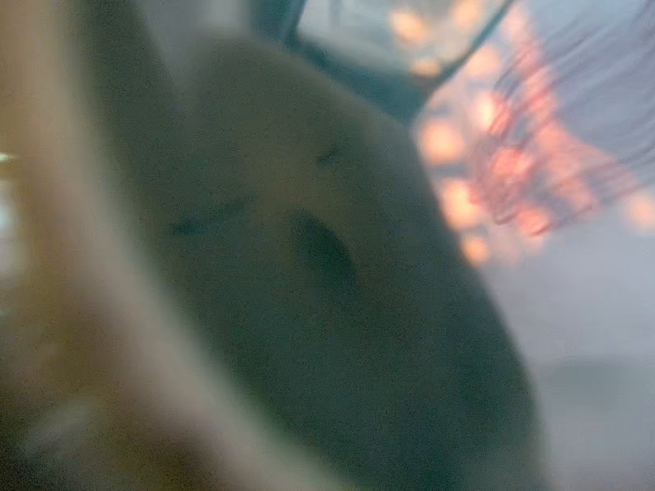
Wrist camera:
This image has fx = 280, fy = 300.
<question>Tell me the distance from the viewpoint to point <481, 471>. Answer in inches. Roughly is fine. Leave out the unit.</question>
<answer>2</answer>
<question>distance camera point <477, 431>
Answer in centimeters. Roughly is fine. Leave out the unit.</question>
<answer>8</answer>
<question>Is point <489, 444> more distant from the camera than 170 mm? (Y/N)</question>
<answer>N</answer>
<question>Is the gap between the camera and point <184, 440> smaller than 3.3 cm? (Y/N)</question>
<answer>N</answer>
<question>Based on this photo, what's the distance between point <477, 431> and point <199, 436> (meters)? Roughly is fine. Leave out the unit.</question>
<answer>0.08</answer>
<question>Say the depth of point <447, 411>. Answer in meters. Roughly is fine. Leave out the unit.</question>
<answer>0.08</answer>
